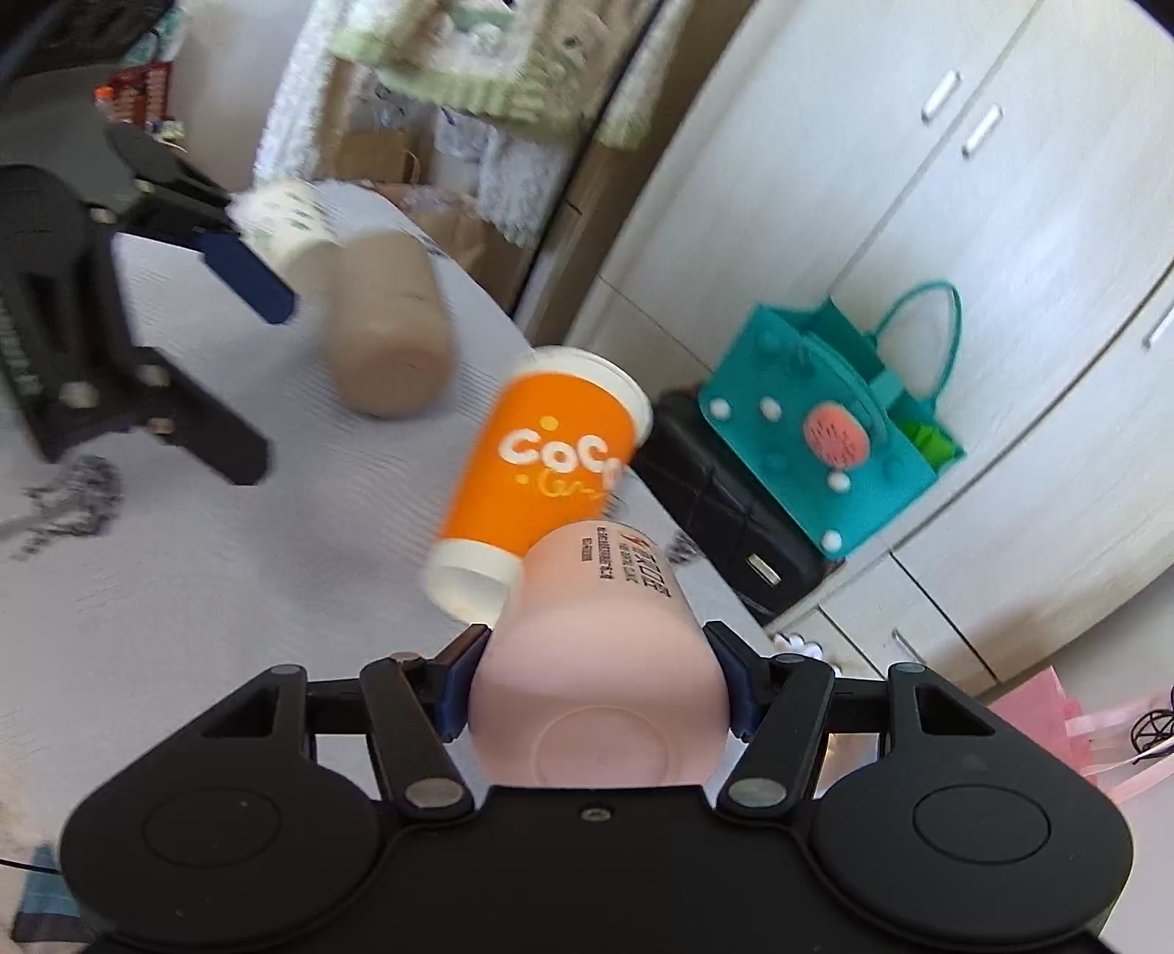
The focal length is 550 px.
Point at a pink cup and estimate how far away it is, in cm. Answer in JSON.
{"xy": [599, 682], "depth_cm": 9.7}
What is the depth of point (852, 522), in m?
0.639
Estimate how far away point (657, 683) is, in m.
0.099
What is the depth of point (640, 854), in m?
0.048
